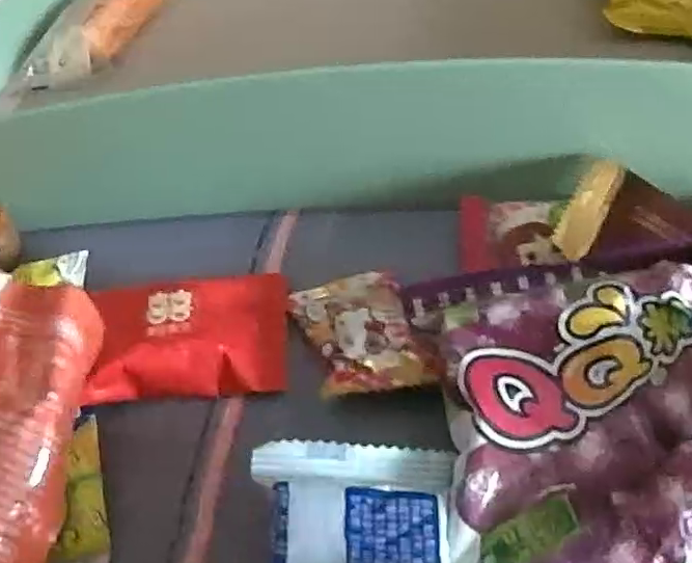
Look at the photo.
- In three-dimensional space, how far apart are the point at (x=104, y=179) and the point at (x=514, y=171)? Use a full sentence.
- The point at (x=104, y=179) and the point at (x=514, y=171) sit about 147 millimeters from each other.
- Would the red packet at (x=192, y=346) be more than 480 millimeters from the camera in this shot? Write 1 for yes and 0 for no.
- 0
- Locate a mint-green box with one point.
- (x=363, y=143)
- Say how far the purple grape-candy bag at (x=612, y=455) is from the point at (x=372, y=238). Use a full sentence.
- The estimated distance from the point at (x=372, y=238) to the purple grape-candy bag at (x=612, y=455) is 124 millimeters.
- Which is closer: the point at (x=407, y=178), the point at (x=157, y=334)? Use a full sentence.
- When the point at (x=407, y=178) and the point at (x=157, y=334) are compared by distance to the camera, the closer is the point at (x=157, y=334).
